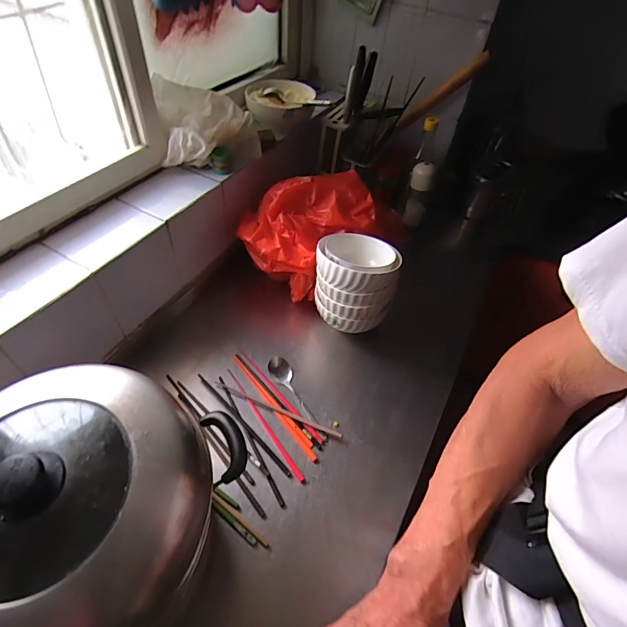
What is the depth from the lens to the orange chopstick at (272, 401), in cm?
67.2
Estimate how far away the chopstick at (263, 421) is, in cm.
64.9
